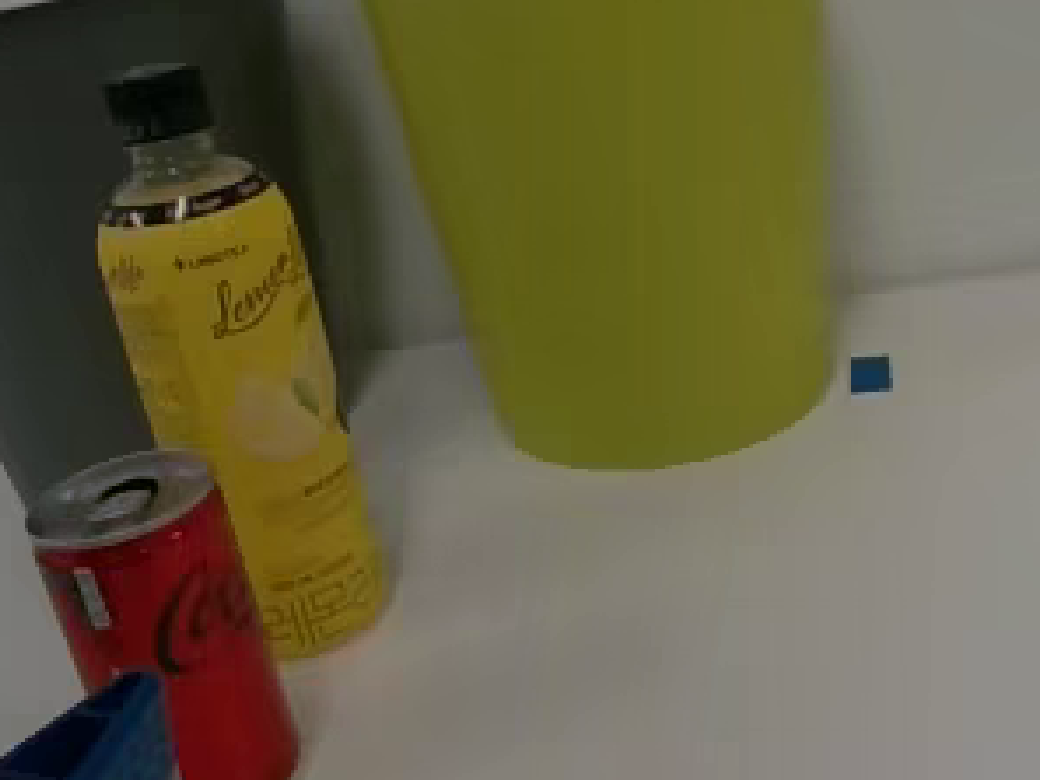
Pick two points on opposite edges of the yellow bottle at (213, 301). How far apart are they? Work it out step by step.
Actual span ≈ 21.0 cm
Edges: (144, 66), (317, 653)
Apparent span = √((317 − 144)² + (653 − 66)²) = 612 px
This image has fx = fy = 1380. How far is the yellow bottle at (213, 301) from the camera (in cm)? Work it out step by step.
Depth = focal length × actual span / apparent span = 1380 × 21.0 / 612 = 47.4 cm
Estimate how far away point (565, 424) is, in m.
0.585
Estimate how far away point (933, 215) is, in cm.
72.0
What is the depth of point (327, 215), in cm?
74.5
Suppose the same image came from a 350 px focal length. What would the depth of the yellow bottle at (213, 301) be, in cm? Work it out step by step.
Depth = focal length × actual span / apparent span = 350 × 21.0 / 612 = 12.0 cm
